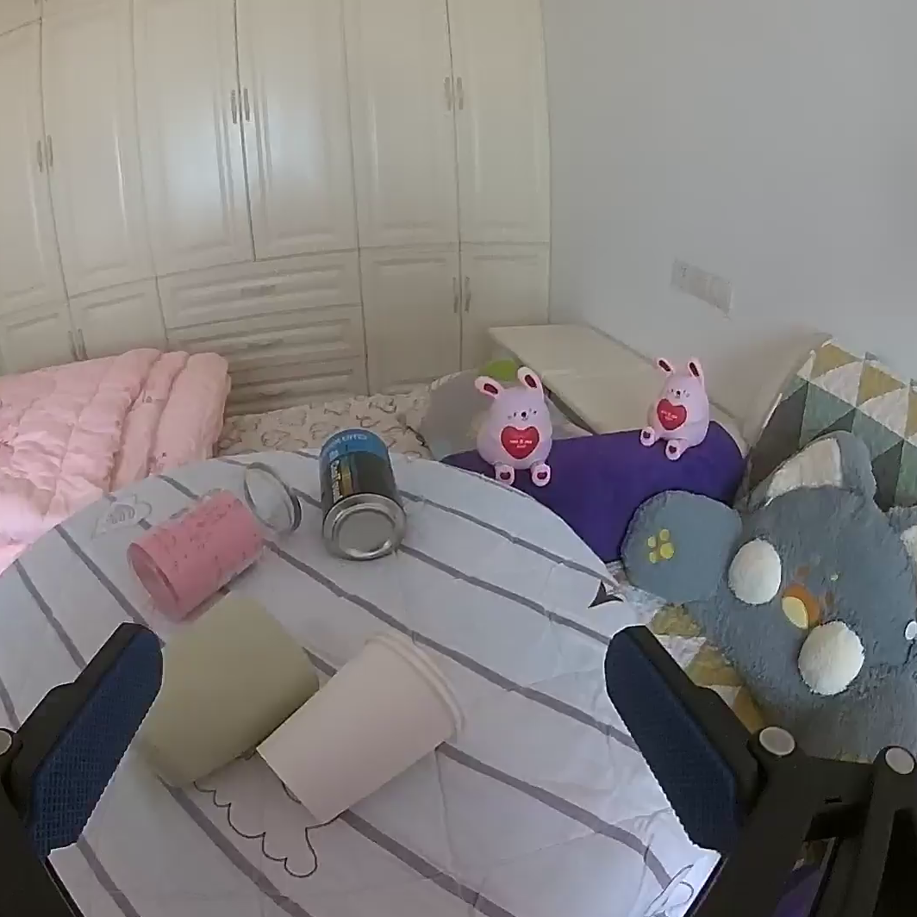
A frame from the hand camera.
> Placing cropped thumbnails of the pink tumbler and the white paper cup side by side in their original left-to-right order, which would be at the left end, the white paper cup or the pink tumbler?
the pink tumbler
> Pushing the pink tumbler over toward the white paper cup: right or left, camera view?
right
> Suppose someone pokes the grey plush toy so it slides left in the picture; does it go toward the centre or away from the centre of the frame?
toward the centre
